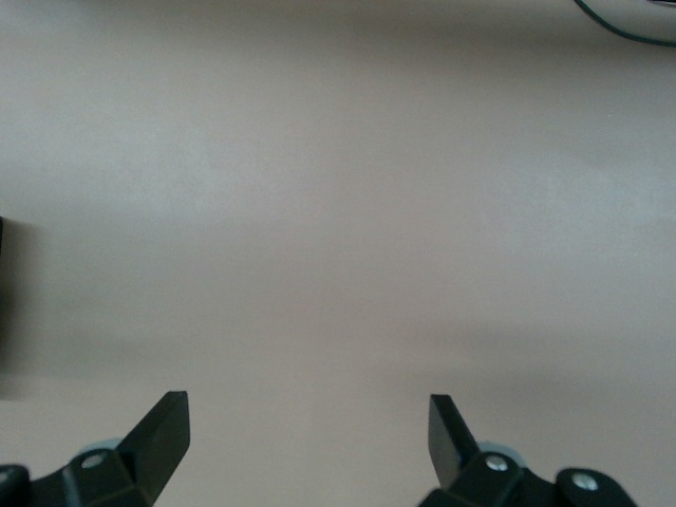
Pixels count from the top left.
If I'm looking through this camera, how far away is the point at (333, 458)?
58.0 centimetres
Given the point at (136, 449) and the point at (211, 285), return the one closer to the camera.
the point at (136, 449)
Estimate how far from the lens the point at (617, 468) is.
56.9 centimetres
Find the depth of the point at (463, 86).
55.5 centimetres
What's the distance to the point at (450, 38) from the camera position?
55.3 centimetres
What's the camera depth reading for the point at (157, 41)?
55.7 centimetres
